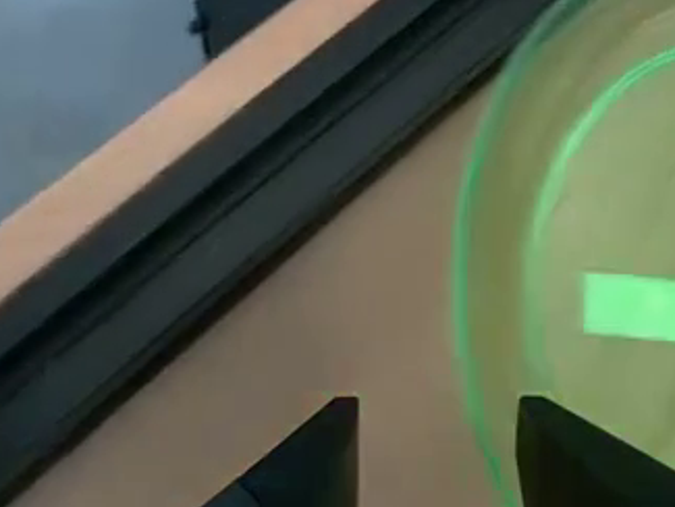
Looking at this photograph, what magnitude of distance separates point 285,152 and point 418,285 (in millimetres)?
29

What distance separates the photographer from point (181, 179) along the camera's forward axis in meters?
0.10

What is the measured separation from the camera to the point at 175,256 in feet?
0.32

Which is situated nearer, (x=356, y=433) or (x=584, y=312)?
(x=356, y=433)

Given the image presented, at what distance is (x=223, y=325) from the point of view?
0.345ft

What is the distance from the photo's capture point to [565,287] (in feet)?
0.38

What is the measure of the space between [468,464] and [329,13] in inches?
2.92

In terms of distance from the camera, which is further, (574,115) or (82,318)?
(574,115)

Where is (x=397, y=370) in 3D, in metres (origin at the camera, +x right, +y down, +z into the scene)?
(0.010, 0.018, 0.104)

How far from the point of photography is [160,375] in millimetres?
102

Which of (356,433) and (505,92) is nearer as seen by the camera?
(356,433)

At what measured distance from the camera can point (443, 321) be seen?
0.361 feet

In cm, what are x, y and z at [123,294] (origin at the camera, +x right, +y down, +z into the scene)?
(-3.0, 0.6, 9.5)

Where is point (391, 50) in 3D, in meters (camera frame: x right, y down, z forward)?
(0.009, -0.032, 0.109)

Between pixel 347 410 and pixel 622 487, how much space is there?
0.04 meters

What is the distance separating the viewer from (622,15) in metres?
0.13

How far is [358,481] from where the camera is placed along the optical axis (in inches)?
3.63

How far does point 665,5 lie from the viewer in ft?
0.43

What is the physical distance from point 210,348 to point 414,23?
60 millimetres

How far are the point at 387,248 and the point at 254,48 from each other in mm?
37

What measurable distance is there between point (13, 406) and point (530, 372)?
0.08m
